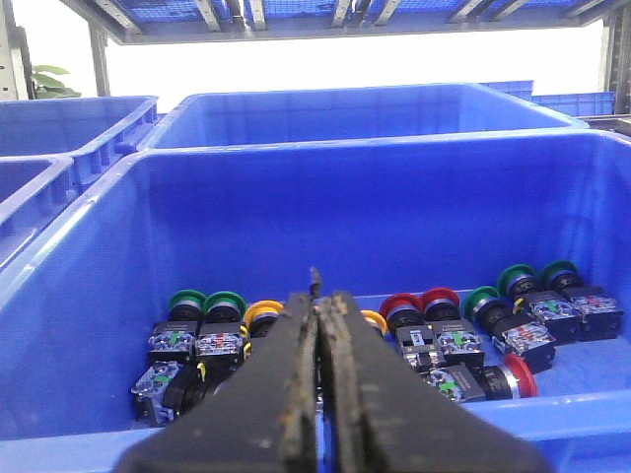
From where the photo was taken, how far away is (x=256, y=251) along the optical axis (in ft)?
1.481

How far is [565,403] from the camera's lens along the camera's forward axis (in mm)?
159

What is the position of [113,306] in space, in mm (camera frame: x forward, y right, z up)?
(326, -136, -62)

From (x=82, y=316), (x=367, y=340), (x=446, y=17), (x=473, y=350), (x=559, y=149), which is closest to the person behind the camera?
(x=367, y=340)

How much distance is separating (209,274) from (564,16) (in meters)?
2.131

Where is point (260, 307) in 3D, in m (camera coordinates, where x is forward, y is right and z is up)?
(0.417, -0.048, -0.081)

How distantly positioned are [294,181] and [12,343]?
0.259 metres

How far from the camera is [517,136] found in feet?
1.408

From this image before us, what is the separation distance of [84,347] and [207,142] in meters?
0.486

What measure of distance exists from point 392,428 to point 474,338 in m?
0.346

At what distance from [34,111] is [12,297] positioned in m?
0.585

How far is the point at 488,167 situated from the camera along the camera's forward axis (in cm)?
43.7

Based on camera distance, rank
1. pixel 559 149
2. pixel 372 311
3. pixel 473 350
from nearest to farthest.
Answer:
pixel 473 350, pixel 372 311, pixel 559 149

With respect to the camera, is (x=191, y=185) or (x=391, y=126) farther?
(x=391, y=126)

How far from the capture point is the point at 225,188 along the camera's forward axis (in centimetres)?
42.6

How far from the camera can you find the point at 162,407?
33.1 cm

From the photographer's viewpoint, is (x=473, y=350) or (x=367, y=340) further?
(x=473, y=350)

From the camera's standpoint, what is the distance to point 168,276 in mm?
437

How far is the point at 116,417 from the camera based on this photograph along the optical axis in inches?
12.39

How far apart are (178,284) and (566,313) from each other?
338 mm

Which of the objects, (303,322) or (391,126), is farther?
(391,126)

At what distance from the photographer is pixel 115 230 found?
1.115 ft

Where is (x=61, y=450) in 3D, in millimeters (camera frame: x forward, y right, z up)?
(142, -74, -69)
